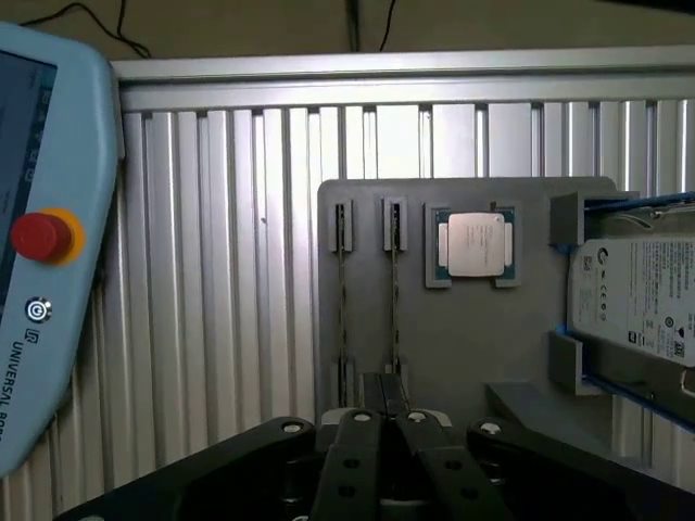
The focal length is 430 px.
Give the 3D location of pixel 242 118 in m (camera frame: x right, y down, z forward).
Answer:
(-0.075, -0.106, 0.308)

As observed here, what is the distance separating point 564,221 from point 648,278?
2.84 inches

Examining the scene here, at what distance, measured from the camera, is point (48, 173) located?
0.889 ft

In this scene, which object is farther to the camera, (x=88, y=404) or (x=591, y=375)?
(x=88, y=404)

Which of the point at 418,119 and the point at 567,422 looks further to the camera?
the point at 418,119

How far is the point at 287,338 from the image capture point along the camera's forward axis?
311 mm

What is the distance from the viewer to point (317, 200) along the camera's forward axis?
303mm

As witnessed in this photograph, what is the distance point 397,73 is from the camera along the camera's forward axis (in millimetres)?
303

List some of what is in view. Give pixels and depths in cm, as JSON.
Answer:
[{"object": "long thin green circuit-board stick", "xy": [395, 304], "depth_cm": 29.7}, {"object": "square silver processor chip", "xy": [476, 241], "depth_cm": 28.4}, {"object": "flat grey fixture plate", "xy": [466, 357], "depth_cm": 30.0}]

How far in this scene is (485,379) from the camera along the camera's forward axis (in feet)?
0.987

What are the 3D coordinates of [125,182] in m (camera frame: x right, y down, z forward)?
(-0.162, -0.060, 0.310)

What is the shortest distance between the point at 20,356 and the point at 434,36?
114.5 centimetres

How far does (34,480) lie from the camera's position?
322 mm

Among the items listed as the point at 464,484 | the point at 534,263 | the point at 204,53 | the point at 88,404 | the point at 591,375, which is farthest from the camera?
the point at 204,53

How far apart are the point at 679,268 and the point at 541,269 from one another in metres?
0.104

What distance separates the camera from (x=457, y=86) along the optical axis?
0.303 meters

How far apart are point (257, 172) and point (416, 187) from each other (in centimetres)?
11.4

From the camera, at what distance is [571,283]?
28.5cm
